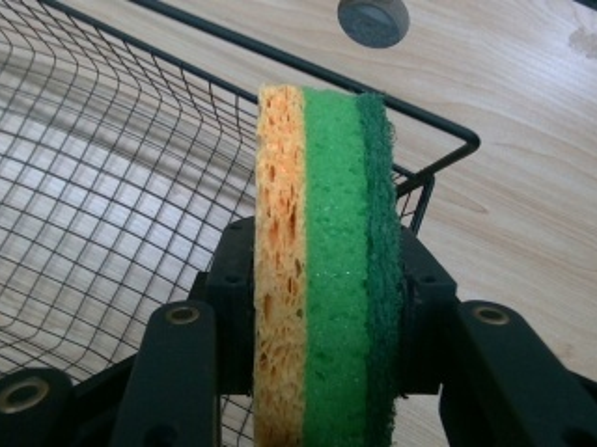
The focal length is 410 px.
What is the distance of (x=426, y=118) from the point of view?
12.2 cm

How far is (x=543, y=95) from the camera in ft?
0.915

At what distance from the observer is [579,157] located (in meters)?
0.273

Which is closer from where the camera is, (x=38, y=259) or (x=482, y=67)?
(x=38, y=259)

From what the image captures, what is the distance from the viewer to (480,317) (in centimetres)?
7.3

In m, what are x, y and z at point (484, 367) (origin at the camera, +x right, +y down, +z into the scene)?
(0.027, 0.021, 0.061)

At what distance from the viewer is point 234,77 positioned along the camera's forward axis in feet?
0.813

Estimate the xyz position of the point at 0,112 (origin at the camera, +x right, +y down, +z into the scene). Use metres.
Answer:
(-0.169, -0.063, 0.221)

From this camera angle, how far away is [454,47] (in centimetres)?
27.7

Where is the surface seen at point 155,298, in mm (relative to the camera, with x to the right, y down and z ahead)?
(-76, 40, 213)

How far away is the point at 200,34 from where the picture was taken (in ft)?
0.821

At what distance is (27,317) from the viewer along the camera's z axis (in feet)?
0.659

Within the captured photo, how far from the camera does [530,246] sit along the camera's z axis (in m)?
0.254

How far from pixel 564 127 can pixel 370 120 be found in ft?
0.863

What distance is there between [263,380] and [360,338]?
0.017 meters

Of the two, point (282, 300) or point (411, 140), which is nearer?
point (282, 300)

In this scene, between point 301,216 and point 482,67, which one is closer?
point 301,216

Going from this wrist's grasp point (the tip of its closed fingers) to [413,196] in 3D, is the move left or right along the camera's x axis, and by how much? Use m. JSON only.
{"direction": "right", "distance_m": 0.066}

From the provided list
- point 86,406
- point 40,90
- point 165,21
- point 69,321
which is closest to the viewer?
point 86,406

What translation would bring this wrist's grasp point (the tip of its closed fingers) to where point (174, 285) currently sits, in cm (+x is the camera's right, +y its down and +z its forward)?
(-7.0, 2.7, 10.3)

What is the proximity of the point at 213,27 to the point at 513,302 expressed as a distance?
0.224 m

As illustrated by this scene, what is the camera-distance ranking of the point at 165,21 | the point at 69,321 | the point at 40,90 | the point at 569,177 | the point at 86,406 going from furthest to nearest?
the point at 569,177 → the point at 165,21 → the point at 40,90 → the point at 69,321 → the point at 86,406

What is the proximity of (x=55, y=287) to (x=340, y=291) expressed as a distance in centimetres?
19.6

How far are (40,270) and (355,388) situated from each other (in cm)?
20.3

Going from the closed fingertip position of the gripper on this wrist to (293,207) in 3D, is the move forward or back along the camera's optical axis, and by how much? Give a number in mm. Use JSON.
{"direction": "back", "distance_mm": 45}

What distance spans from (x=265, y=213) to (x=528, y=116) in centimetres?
26.9

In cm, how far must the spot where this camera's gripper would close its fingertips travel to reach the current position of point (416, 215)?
6.7
